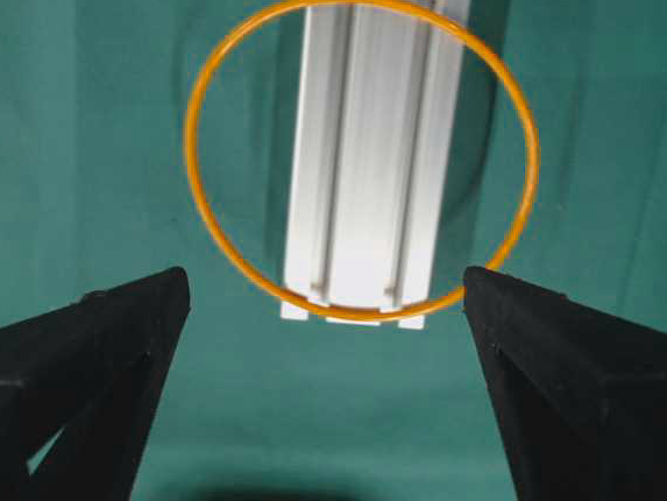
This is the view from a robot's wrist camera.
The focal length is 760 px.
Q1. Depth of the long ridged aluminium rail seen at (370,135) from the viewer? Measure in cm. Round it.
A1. 29cm

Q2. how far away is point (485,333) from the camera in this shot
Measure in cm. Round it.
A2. 14cm

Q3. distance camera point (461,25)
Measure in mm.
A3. 274mm

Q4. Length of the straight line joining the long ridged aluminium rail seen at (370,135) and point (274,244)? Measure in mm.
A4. 73mm

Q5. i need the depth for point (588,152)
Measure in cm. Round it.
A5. 32cm

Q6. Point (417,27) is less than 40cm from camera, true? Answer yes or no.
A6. yes

